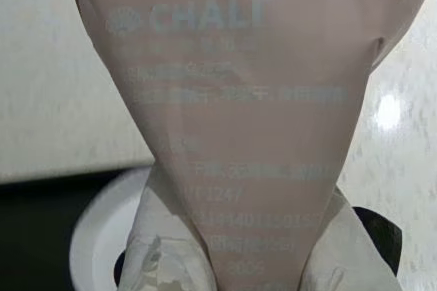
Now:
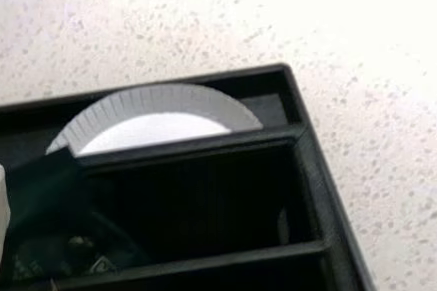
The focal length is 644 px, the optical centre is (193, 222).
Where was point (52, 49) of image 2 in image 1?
[100, 106]
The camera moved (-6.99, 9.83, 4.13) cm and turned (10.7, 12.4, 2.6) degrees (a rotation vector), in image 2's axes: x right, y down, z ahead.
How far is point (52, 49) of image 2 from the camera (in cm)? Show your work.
In image 1: (100, 106)
Lens distortion: small
With the camera's turn undone = (100, 106) rotated by (-10.7, -12.4, -2.6) degrees = (-50, 233)
Disparity in y = 233 − 49 = 184 px
Pixels from centre = 233 − 222 = 11 px
Depth = (focal length × move down − pixels from centre × move ahead) / disparity = (644 × 9.83 − 11 × 4.13) / 184 = (6330.52 − 45.43) / 184 = 6285.09 / 184 = 34.2 cm
